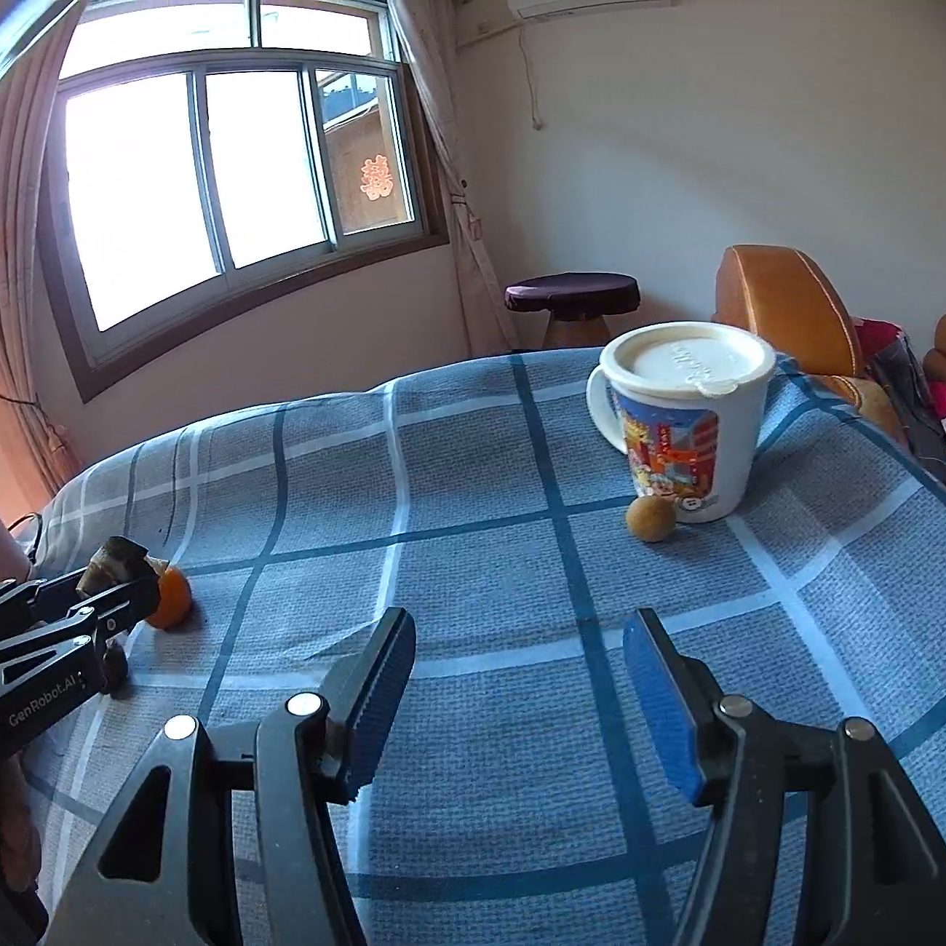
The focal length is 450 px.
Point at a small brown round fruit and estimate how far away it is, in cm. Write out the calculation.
Position in the image: (649, 519)
Edges: (625, 518), (676, 518)
Apparent size = 676 - 625 = 51 px
Real size ~ 2.9 cm
Distance = focal length * real size / apparent size = 450 * 2.9 / 51 = 25.6 cm
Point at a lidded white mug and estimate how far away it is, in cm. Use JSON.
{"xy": [686, 418], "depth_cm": 20.4}
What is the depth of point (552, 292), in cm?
172.2
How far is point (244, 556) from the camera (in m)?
0.285
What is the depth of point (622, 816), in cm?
13.1
